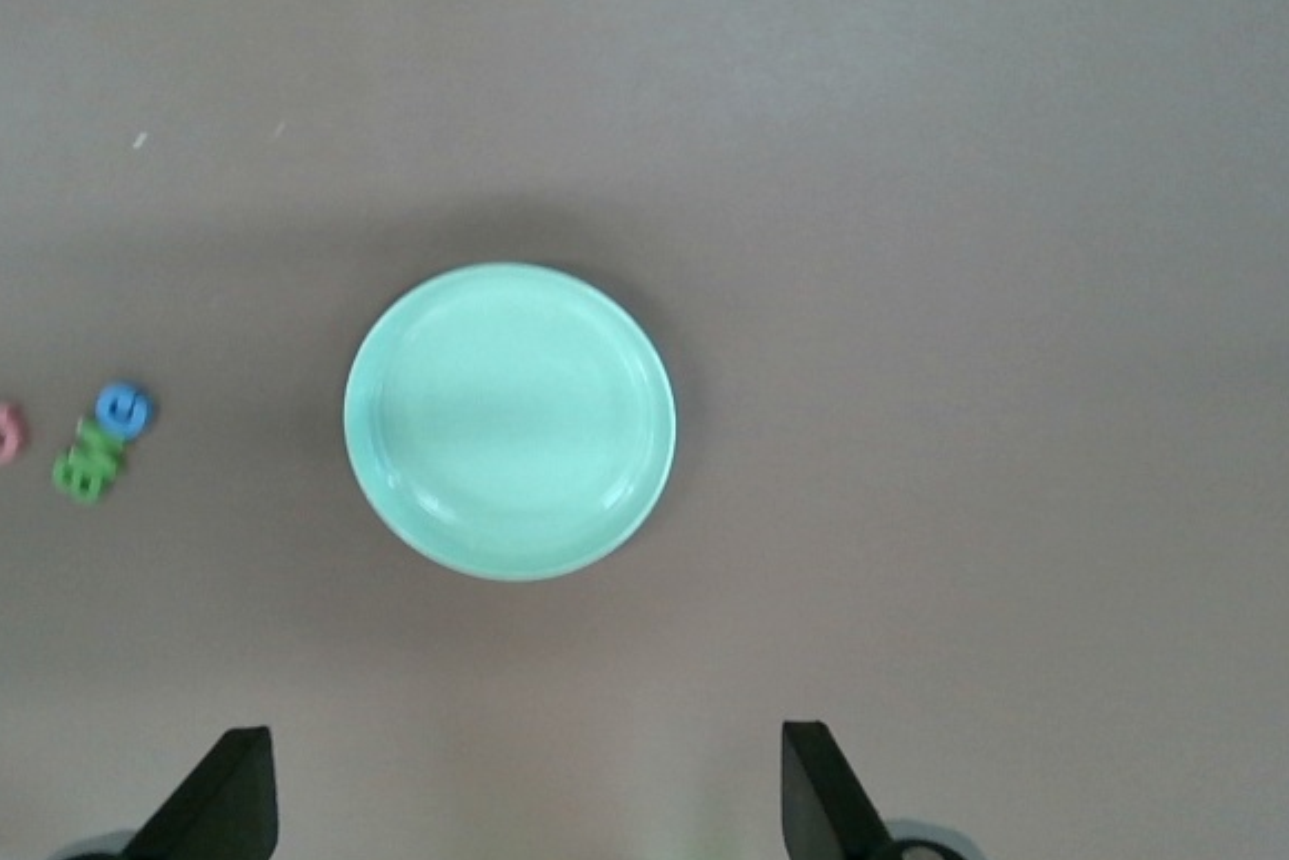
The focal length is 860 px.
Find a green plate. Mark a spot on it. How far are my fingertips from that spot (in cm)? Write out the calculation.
Where the fingertips would meet: pixel (528, 738), depth ≈ 16.4 cm
Green plate: pixel (507, 401), depth ≈ 53.0 cm
Forward = object depth − fingertip depth = 53.0 − 16.4 = 36.6 cm
Right of the fingertips ≈ -3.7 cm
Down from the fingertips ≈ -7.5 cm
Distance = √(forward² + right² + down²) = √(36.6² + (-3.7)² + (-7.5)²) = 37.5 cm
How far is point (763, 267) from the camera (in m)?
0.50
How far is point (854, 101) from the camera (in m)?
0.47
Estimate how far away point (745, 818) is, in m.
0.64
